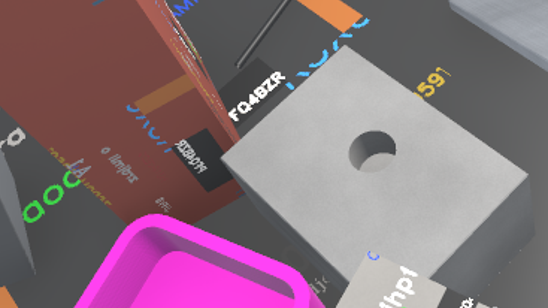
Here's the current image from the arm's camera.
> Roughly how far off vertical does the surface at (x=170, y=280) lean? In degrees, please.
90°.
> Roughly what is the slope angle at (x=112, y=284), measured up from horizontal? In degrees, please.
89°.
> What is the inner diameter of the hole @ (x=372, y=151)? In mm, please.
20 mm.
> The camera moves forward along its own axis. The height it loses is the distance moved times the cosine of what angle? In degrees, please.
36°.
